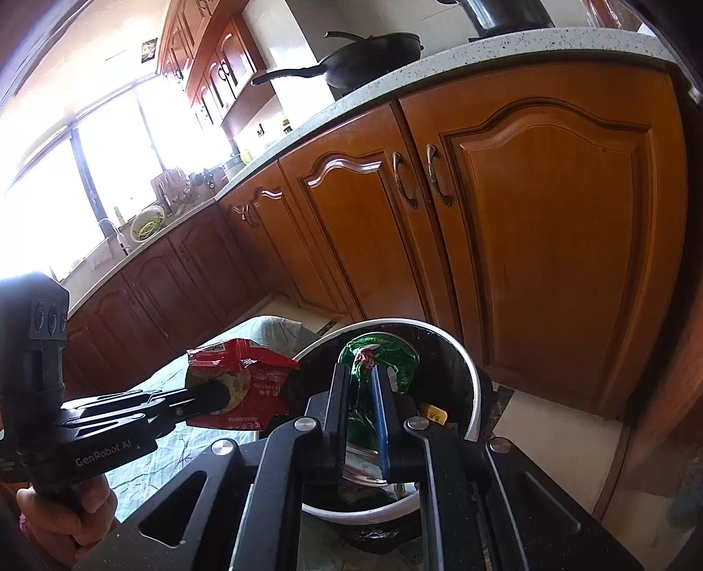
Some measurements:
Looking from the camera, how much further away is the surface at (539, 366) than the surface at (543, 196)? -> approximately 18.7 centimetres
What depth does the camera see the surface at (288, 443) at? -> approximately 6.9 centimetres
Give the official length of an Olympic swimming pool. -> 50 metres
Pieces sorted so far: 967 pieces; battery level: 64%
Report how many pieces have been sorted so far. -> 967 pieces
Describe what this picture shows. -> Two black grippers are at work in a kitchen with wooden cabinets, one holding a red packet beside a bin that has a shiny green wrapper in it.
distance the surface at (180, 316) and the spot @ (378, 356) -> approximately 158.4 centimetres
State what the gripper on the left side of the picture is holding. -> A crumpled red packet
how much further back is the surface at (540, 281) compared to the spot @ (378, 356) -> approximately 24.3 centimetres
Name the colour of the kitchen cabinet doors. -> Reddish brown
